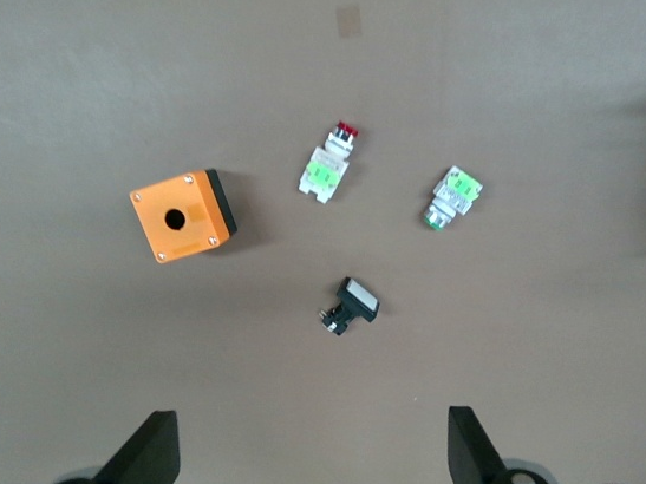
### checking depth order, the point at <198, 21> or the point at <105, 419> nearer the camera?
The point at <198, 21>.

### Depth estimate for the red cap seen at <347, 130>, please.
47.2 centimeters.

### How far is the point at <250, 37> from where the picture was taken?
47.8 centimeters.

### Calculate the distance from the red cap seen at <347, 130> to the point at <250, 37>.
14.0 centimeters.

### At what distance from the camera does the point at <189, 235> appear?
47.1 centimeters.

### How far from the camera would you say the point at <532, 352> is?
52.9 centimeters.

### The point at <406, 218> — depth?
50.6 centimeters.

### How much distance separates the camera from the point at <594, 286>?
50.1 centimeters.

